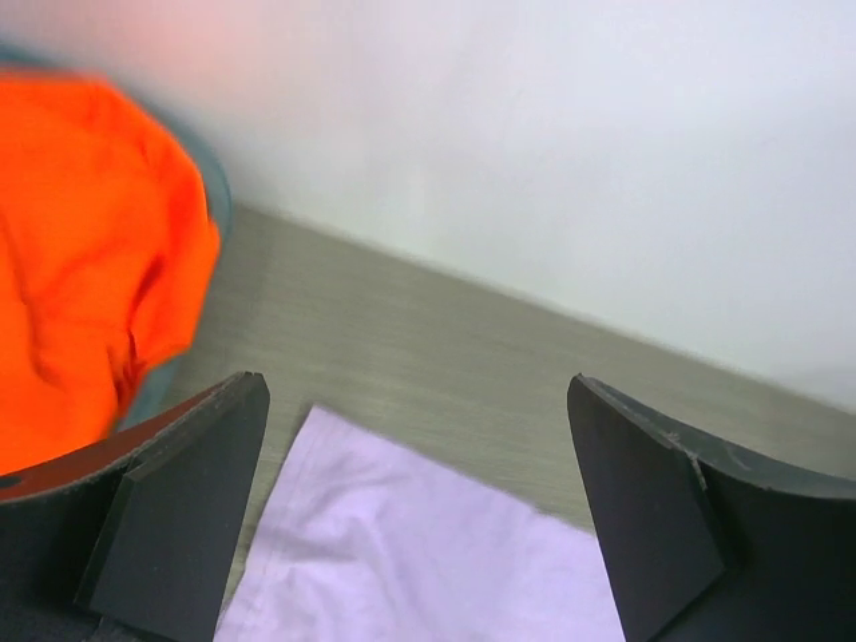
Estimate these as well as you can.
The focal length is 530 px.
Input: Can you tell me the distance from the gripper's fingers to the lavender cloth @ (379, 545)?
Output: My estimate: 246 mm.
